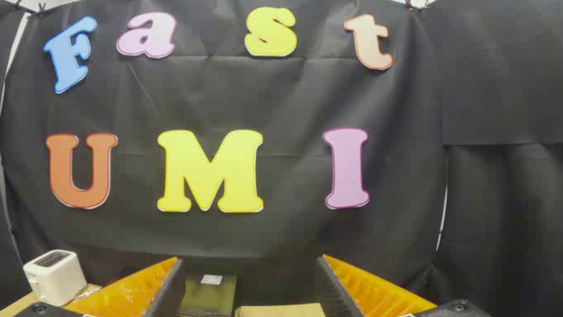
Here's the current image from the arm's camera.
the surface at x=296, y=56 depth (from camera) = 89.0 cm
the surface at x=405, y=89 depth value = 90.6 cm
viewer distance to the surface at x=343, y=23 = 91.4 cm
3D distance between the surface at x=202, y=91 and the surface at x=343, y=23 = 63.8 cm
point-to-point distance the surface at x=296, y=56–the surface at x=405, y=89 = 43.6 cm
